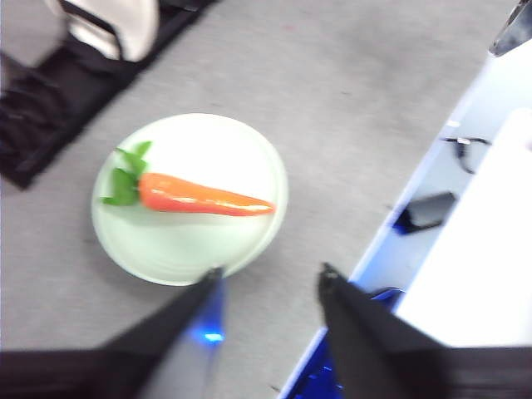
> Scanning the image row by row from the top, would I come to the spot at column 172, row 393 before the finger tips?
No.
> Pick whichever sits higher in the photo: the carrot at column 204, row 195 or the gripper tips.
The carrot at column 204, row 195 is higher in the photo.
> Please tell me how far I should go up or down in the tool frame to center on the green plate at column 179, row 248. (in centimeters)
Move 12.0 centimeters down.
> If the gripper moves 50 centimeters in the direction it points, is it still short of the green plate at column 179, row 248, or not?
no
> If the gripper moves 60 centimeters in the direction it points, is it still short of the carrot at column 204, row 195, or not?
no
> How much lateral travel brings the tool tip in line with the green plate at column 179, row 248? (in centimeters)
Estimate: 9.9 centimeters left.
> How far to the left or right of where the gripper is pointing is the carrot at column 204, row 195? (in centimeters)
7.2 centimeters left.
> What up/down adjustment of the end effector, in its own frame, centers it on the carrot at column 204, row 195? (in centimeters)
The gripper should go 6.6 centimeters down.
